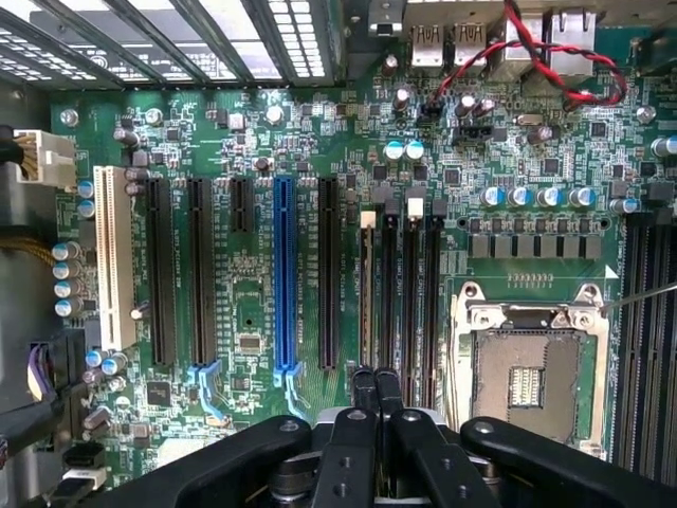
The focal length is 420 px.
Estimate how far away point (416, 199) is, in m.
0.179
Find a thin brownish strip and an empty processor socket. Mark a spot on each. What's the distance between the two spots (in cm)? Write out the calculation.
Thin brownish strip: pixel (367, 291), depth ≈ 20.0 cm
Empty processor socket: pixel (527, 372), depth ≈ 20.1 cm
Offset across the image ≈ 8.7 cm
Depth offset = 20.1 − 20.0 = 0.1 cm
Total distance = √(offset across the image² + depth offset²) = √(8.7² + 0.1²) = 8.7 cm
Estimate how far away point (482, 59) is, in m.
0.175
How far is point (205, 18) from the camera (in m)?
0.131
